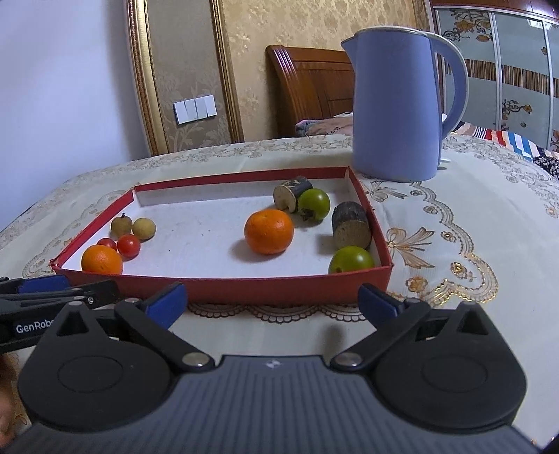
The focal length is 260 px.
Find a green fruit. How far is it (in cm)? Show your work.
Location: (350, 257)
Edges: (330, 261), (370, 255)
Span in pixels = sqrt((370 - 330)**2 + (261 - 255)**2) = 40 px
True span ~ 2.9 cm
Depth = focal length * true span / span in pixels = 260 * 2.9 / 40 = 18.9 cm
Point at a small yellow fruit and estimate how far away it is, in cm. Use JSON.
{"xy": [142, 227], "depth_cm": 27.3}
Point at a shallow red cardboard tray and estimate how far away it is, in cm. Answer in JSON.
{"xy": [216, 265], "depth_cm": 23.1}
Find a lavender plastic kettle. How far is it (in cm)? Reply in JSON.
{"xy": [400, 131], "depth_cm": 31.9}
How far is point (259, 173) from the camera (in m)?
0.332
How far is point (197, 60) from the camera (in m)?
0.878
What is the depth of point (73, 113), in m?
0.719
